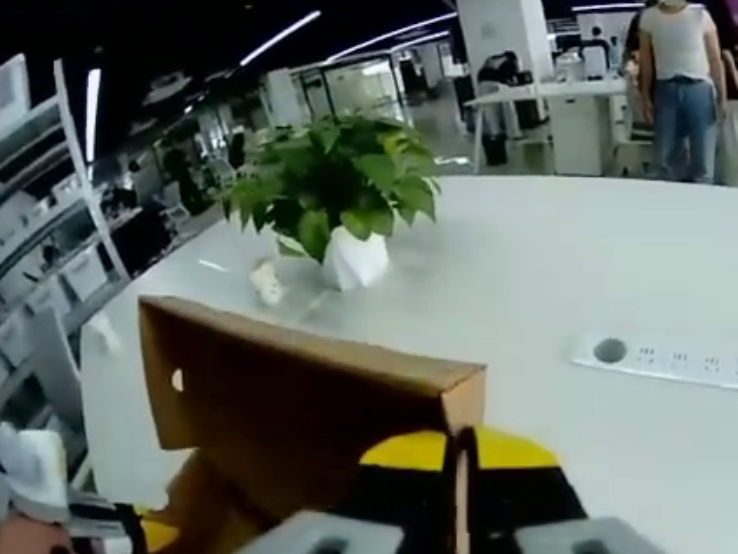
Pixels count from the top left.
- Report the point-to-point distance between the lid at pixel x=306, y=391 and the surface at x=190, y=421. Tell me briefly.
- About 19 cm.
- From the camera's point of view, is the surface at x=627, y=221 more than 100 cm away? (yes/no)
- no
- Given the surface at x=273, y=94 and the lid at pixel x=306, y=391, return the one closer to the camera. Tell me briefly.
- The lid at pixel x=306, y=391 is closer.
- Depth order question: does the surface at x=417, y=103 come after the surface at x=492, y=2 going away from the camera? (yes/no)
- yes
- i need the depth for the surface at x=263, y=72
Tell me briefly.
- Approximately 525 cm.
- How do the surface at x=190, y=421 and the surface at x=464, y=259 compare, which is closer to the camera? Tell me briefly.
- Closer: the surface at x=190, y=421
